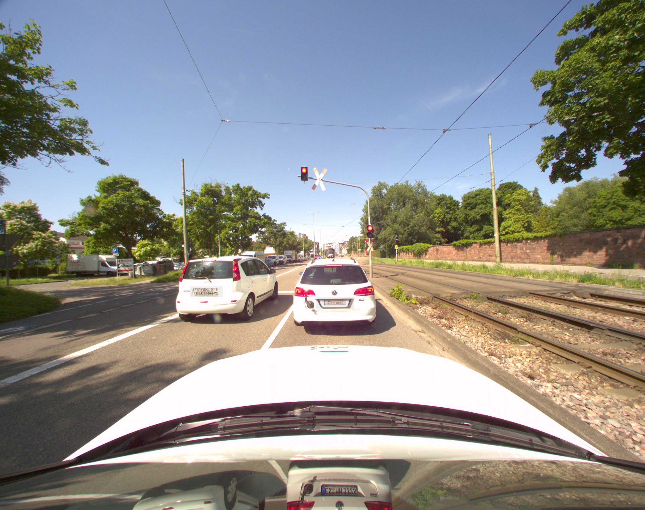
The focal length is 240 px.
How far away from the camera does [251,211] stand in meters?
32.6

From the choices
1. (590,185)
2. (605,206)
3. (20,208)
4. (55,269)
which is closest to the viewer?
(20,208)

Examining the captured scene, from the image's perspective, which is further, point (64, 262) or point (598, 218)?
point (598, 218)

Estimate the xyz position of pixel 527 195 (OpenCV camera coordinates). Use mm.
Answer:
(57460, -16392, 69144)

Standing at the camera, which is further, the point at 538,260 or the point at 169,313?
the point at 538,260

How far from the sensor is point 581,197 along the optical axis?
58138 millimetres

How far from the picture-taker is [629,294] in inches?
271

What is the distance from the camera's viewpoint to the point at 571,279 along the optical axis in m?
8.82

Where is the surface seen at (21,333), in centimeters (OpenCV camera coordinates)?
(-717, 185, 566)

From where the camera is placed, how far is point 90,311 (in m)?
7.98

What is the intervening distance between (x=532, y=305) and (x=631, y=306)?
2.31m

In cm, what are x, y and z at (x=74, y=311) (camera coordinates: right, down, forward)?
(-868, 197, 829)

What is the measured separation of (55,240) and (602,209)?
9281 cm

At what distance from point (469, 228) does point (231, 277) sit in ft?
286

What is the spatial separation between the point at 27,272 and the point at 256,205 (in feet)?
95.4

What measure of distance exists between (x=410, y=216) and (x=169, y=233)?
42.7m

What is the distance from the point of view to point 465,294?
7.90 m

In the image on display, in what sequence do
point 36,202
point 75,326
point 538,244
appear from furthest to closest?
point 36,202 > point 538,244 > point 75,326

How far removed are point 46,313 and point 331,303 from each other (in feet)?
34.3

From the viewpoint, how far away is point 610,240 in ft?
41.2

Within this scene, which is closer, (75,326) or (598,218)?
(75,326)

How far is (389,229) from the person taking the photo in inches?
2115

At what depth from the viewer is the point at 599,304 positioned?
5.72 metres
